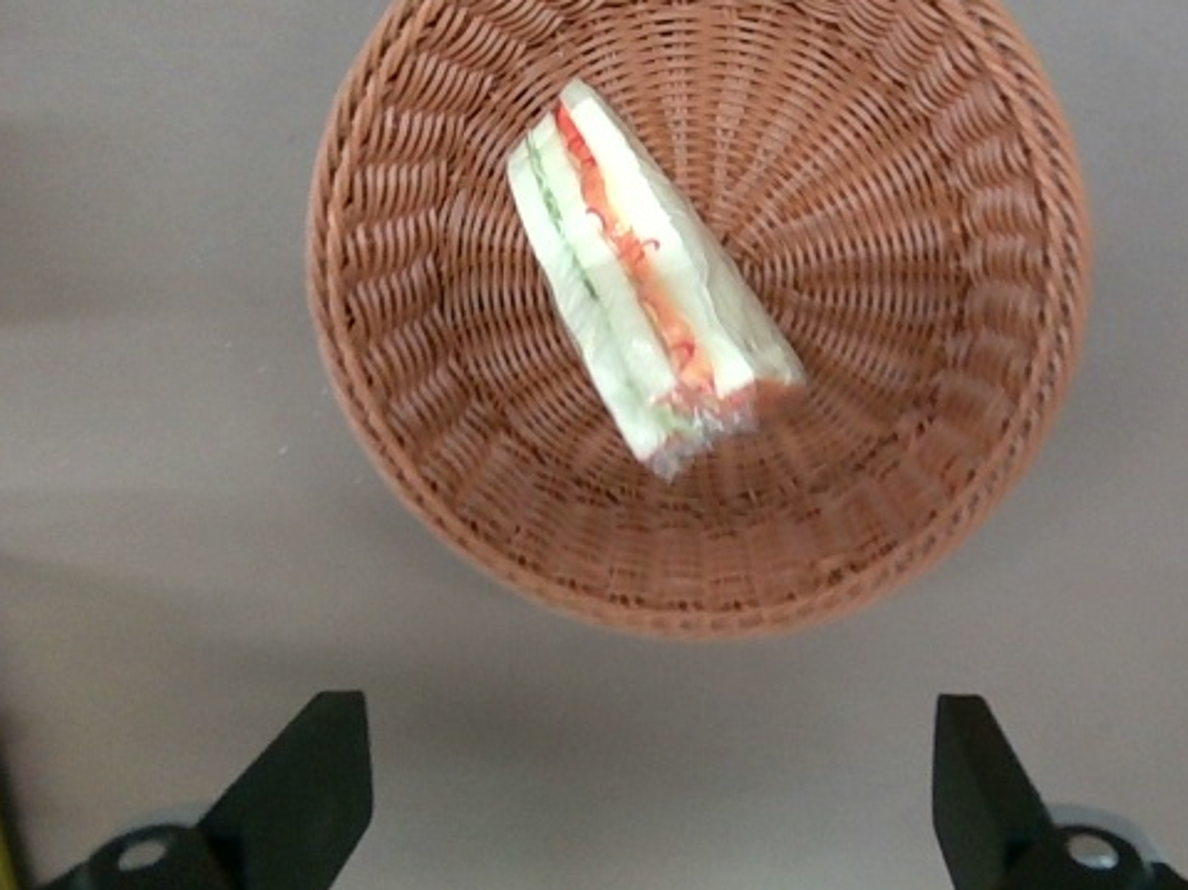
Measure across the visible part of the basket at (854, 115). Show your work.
Physical span ≈ 28.7 cm
Opposite edges: (312, 276), (1084, 224)
Span in the image = √((1084 - 312)² + (276 - 224)²) = 774 px
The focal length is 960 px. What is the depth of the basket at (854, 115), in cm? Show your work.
Distance = focal length · physical span / span in the image = 960 · 28.7 / 774 = 35.6 cm
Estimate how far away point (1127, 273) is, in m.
0.412
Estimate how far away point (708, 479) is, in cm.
42.9
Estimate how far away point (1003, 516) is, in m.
0.447
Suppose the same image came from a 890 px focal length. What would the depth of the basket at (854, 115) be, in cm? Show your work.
Distance = focal length · physical span / span in the image = 890 · 28.7 / 774 = 33.0 cm
